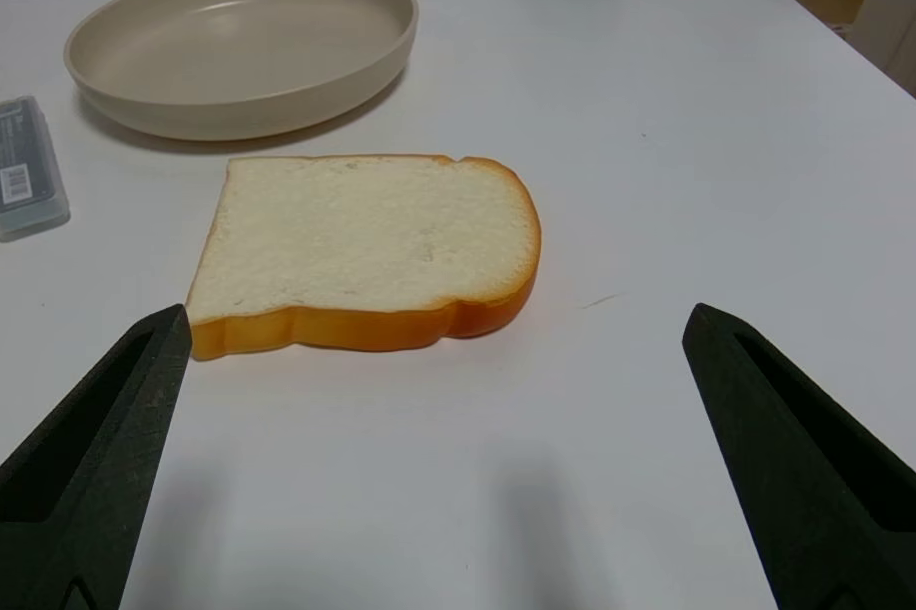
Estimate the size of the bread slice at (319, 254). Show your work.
Actual span ≈ 13.6 cm
Edges: (200, 260), (540, 243)
Span in pixels = √((540 − 200)² + (260 − 243)²) = 340 px
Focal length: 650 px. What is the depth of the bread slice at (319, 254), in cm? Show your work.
Distance = focal length × actual span ÷ span in pixels = 650 × 13.6 ÷ 340 = 26.0 cm
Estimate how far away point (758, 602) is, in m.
0.179
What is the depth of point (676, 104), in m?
0.375
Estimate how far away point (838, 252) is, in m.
0.277
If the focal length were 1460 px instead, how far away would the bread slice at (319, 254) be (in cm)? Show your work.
Distance = focal length × actual span ÷ span in pixels = 1460 × 13.6 ÷ 340 = 58.4 cm
